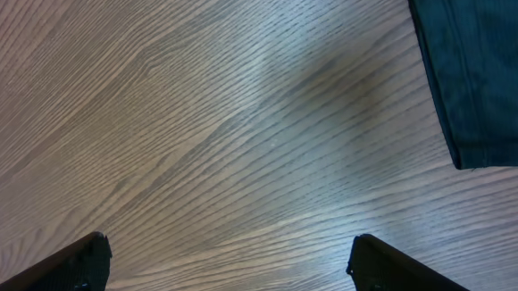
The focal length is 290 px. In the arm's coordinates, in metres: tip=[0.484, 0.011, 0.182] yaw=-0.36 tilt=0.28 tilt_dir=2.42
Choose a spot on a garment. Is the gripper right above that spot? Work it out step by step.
Garment: at (465, 18)
Where the gripper would land: (284, 116)
Error right in the picture ≈ 0.121 m
Error up in the picture ≈ 0.082 m
Picture right, in the arm's axes = (cos(yaw), sin(yaw)) = (cos(-0.36), sin(-0.36)) = (0.936, -0.352)
Picture up, in the arm's axes = (-sin(yaw), cos(yaw)) = (0.352, 0.936)
Move = error right * picture right + error up * picture up = 0.121 * (0.936, -0.352) + 0.082 * (0.352, 0.936) = (0.142, 0.034) m
Goal = tip + move = (0.484, 0.011) + (0.142, 0.034) = (0.626, 0.045) m
Distance to move = sqrt(0.142^2 + 0.034^2) = 0.146 m
Lined up (within 0.02 m)? 0.146 >= 0.02, so no
